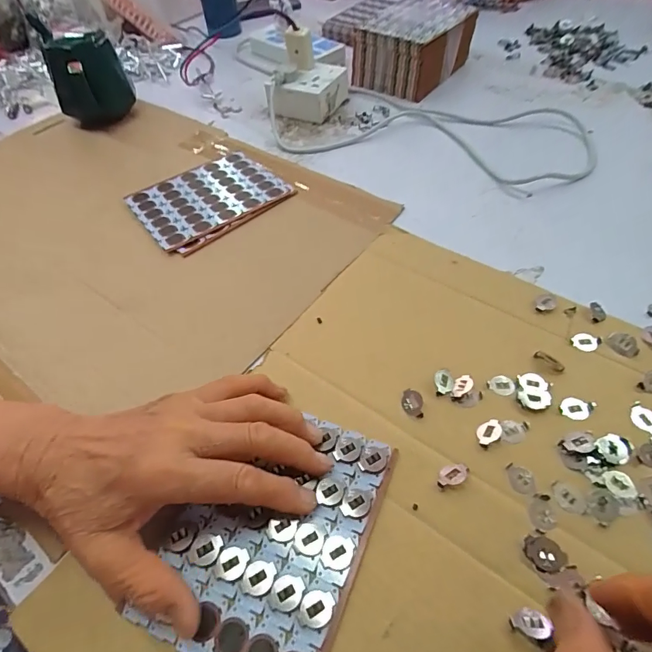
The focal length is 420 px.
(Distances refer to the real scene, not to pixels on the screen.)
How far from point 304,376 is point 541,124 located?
0.48m

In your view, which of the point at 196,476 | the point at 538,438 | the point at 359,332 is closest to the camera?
the point at 196,476

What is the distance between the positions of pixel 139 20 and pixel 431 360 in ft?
2.55

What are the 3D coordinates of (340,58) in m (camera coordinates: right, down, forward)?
(0.023, -0.439, 0.690)

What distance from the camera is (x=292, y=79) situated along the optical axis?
574 mm

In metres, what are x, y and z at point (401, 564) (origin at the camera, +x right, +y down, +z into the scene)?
(0.044, 0.139, 0.245)

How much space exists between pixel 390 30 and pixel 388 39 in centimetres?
1.5

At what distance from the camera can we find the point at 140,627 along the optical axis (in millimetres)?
230

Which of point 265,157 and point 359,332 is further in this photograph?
point 265,157

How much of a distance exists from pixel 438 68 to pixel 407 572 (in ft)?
2.13

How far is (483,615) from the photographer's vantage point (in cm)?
22.8

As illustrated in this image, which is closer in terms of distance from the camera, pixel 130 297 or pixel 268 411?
pixel 268 411

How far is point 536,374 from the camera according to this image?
0.32m

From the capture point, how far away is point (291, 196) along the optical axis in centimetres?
47.1

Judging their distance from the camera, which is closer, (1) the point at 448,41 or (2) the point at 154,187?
(2) the point at 154,187

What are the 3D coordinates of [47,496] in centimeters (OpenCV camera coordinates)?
(-15.3, 9.3, 23.1)

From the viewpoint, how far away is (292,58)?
0.60 m

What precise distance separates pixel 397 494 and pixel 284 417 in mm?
87

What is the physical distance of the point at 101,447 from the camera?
241mm

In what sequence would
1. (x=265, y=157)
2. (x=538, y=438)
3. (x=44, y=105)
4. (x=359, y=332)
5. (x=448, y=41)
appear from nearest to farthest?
(x=538, y=438) < (x=359, y=332) < (x=265, y=157) < (x=448, y=41) < (x=44, y=105)

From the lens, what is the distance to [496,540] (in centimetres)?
25.0

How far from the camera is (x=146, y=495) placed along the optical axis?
0.22 m

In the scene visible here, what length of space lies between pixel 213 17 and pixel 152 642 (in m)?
1.03
